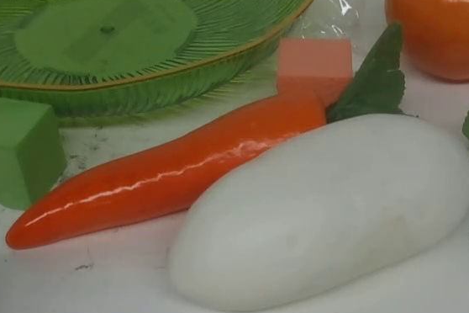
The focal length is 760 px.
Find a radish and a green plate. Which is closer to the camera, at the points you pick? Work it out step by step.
Radish: at (350, 198), depth ≈ 27.8 cm
Green plate: at (92, 17), depth ≈ 47.0 cm
Compare the depths: 27.8 < 47.0
Answer: radish
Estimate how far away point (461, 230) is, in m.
0.32
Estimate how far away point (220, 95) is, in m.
0.40
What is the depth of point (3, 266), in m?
0.32
